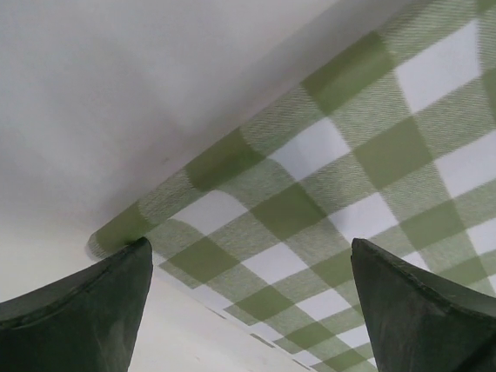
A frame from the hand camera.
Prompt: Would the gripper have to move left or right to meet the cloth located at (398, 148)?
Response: Right.

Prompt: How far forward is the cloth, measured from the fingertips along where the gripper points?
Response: 1.8 cm.

